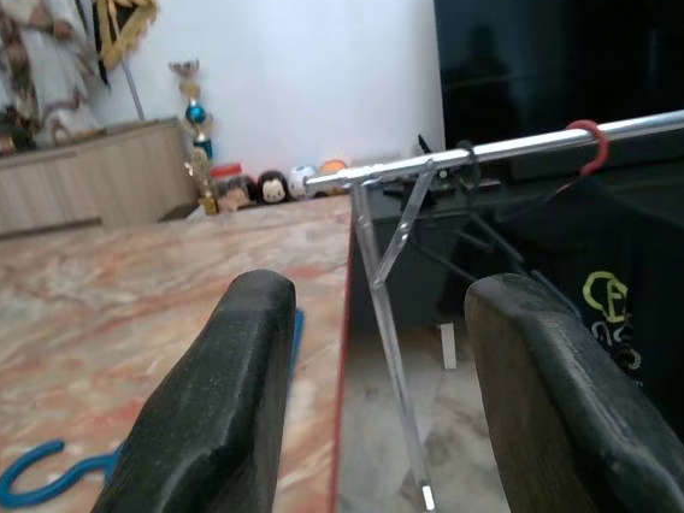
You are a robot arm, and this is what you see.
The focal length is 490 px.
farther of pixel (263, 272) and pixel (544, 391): pixel (263, 272)
